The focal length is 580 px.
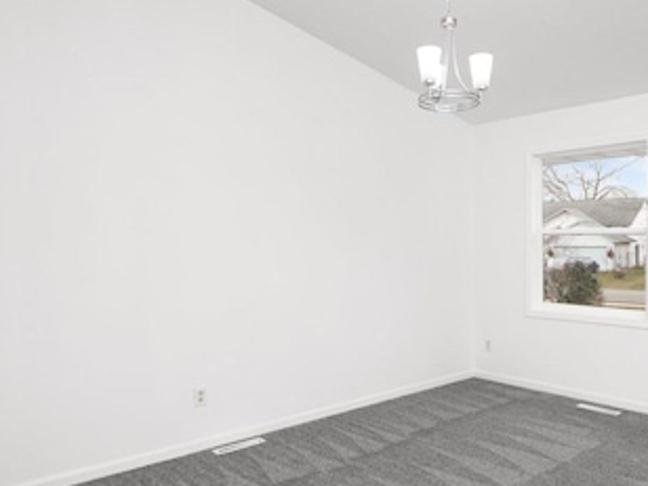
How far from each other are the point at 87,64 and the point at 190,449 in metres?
2.35

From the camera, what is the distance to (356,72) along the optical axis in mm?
4579

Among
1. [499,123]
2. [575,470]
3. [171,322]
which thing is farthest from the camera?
[499,123]

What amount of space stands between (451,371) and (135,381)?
2.82 meters

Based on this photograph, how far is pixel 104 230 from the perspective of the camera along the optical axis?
351 centimetres

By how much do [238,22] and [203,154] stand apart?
3.12ft

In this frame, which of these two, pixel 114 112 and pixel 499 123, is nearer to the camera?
pixel 114 112

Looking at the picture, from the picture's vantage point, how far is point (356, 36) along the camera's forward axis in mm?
4202

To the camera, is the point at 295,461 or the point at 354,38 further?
the point at 354,38

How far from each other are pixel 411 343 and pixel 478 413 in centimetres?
88

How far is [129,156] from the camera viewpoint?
3584 mm

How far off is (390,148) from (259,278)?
161cm

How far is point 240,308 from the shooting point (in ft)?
13.1

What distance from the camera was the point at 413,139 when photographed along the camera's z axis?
4.97 m

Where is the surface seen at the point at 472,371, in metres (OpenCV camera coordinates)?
(1.45, 1.22, 5.45)

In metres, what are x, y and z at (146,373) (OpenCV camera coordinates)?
(-1.01, 0.76, 3.66)

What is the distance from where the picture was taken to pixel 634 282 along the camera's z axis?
437 cm

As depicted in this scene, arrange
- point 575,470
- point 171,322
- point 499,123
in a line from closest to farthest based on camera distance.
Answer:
point 575,470 < point 171,322 < point 499,123

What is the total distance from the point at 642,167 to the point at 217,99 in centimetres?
326

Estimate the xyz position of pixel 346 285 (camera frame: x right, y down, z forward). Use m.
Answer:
(0.20, 0.32, 4.52)

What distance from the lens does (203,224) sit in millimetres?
3848

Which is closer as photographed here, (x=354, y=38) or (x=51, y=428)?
(x=51, y=428)

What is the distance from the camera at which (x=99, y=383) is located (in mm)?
3520
